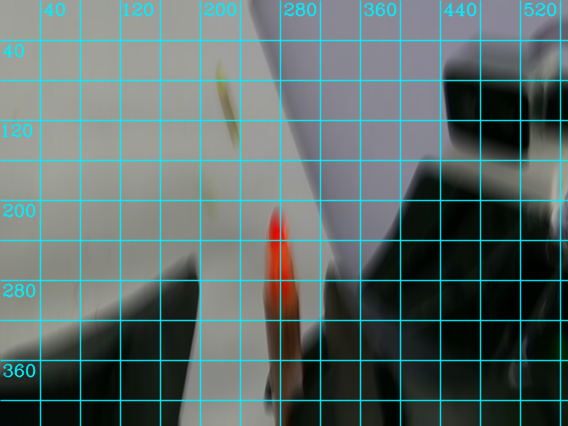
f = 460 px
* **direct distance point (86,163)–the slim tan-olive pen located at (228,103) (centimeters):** 27.8
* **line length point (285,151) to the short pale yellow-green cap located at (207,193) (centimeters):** 24.2
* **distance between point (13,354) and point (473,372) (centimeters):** 34.4
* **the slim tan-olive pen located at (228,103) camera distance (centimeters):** 66.0
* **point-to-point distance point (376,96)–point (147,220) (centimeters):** 49.8
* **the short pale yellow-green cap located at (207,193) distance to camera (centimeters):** 56.5
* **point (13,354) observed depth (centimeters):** 32.3
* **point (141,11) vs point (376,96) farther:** point (376,96)
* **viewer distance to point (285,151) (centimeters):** 77.3
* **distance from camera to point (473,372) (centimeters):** 7.3
